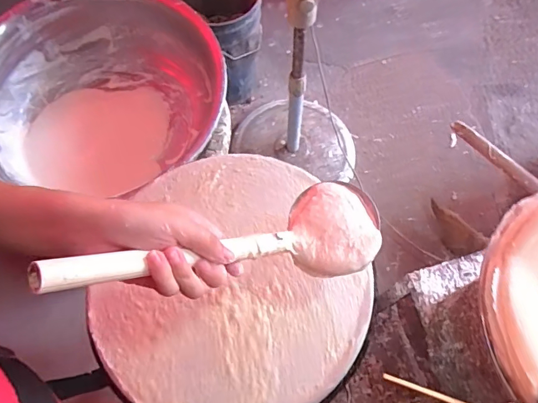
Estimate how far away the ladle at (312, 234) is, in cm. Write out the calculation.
Edges: (31, 263), (381, 245)
Actual span ≈ 30.2 cm
Apparent span = sqrt((381 - 31)^2 + (263 - 245)^2) = 350 px
Focal length ≈ 430 px
Depth = focal length * actual span / apparent span = 430 * 30.2 / 350 = 37.1 cm
